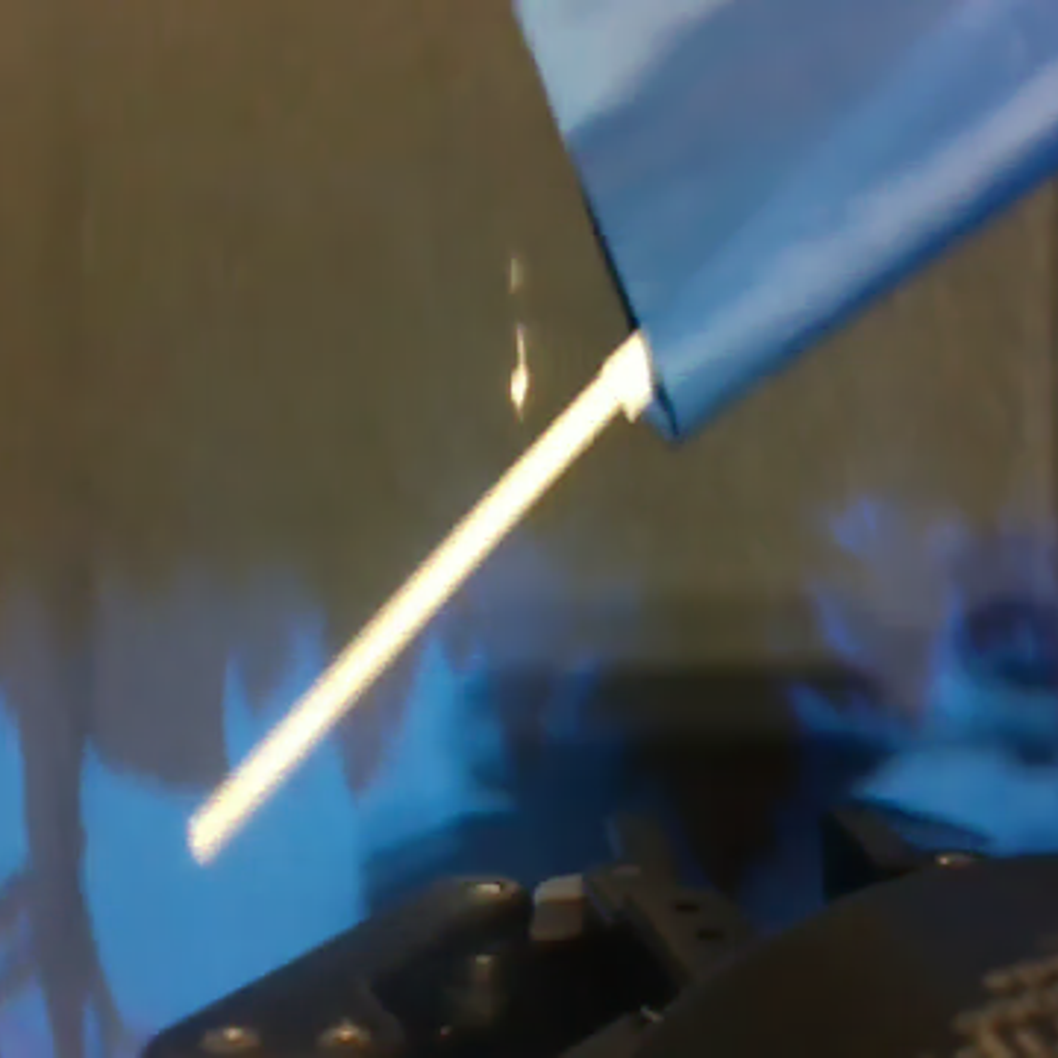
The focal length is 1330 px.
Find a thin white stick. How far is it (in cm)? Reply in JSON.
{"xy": [621, 392], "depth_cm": 31.1}
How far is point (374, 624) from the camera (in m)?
0.312
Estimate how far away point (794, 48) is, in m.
0.305
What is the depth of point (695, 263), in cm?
30.2
